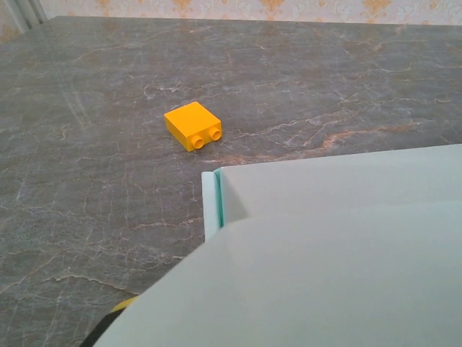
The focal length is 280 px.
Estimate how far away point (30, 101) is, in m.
0.289
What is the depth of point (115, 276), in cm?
15.3
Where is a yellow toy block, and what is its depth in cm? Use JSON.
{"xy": [193, 126], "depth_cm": 21.9}
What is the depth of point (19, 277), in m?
0.155
